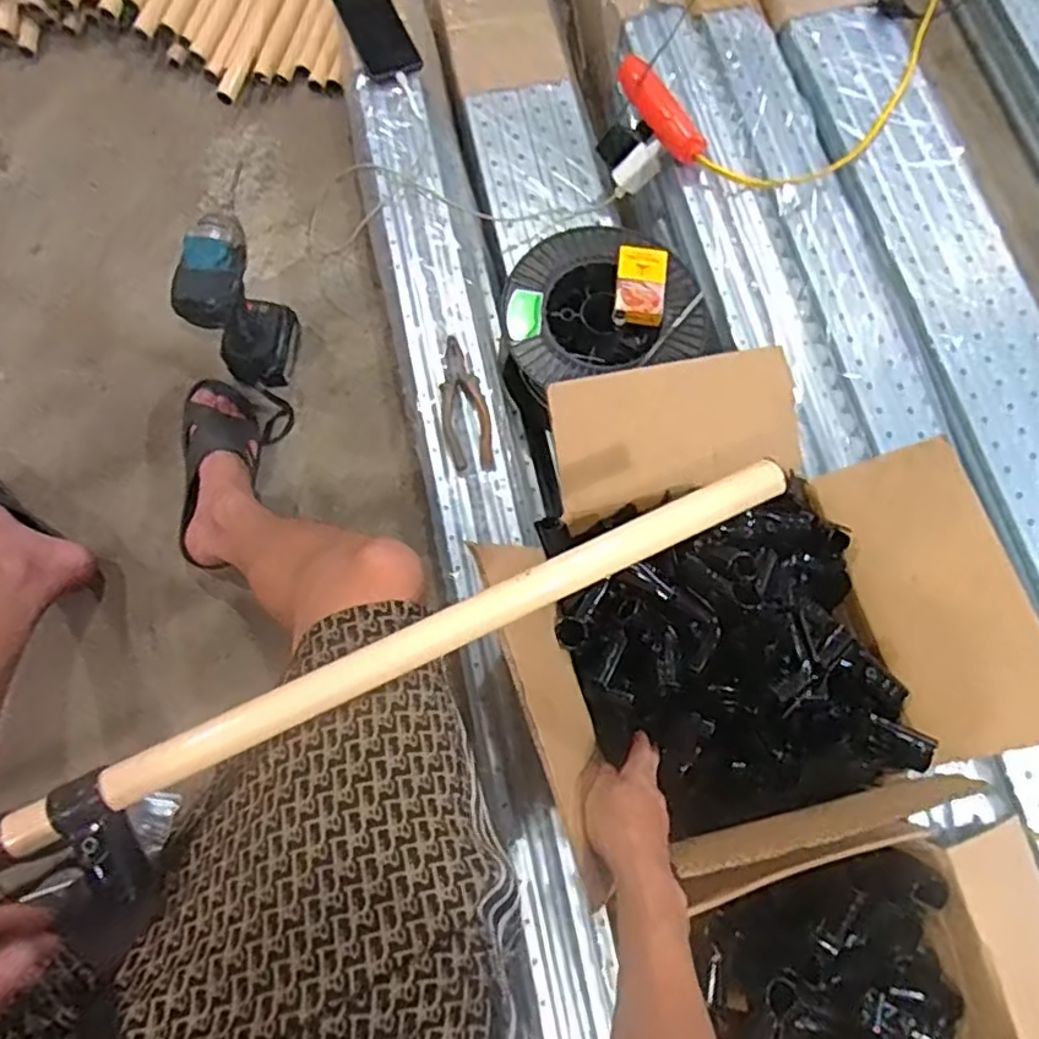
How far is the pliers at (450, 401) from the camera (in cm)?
84.1
